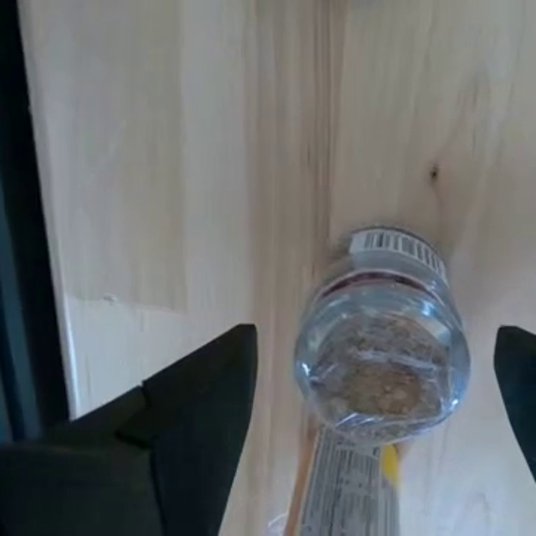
Aligning the fingers with the barcode label near (375,238), as seen in the wrist camera, takes a vertical move of 0.5 inches up.
The approach depth from the fingertips to the barcode label near (375,238) is about 1.5 inches.
From the lens, the small jar is about 4.0 inches away.
